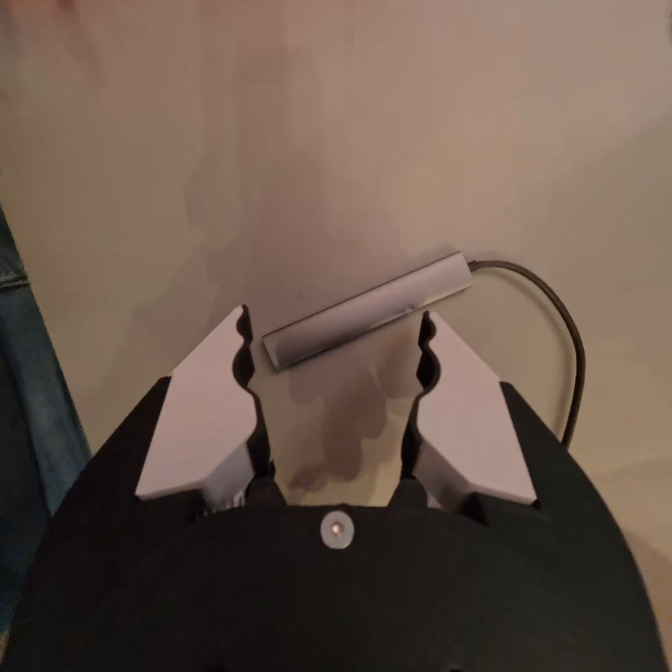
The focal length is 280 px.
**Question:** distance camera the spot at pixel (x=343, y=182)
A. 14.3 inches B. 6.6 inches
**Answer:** B

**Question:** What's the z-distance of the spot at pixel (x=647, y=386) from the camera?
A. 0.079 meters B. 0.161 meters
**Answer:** B

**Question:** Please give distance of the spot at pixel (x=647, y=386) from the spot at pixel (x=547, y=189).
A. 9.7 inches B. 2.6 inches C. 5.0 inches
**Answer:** C

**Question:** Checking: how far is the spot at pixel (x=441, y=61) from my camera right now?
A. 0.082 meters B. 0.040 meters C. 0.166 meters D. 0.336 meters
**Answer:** C

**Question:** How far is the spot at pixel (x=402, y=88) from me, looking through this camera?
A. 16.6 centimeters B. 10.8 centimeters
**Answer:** A

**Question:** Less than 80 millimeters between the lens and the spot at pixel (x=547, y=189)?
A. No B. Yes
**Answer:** A

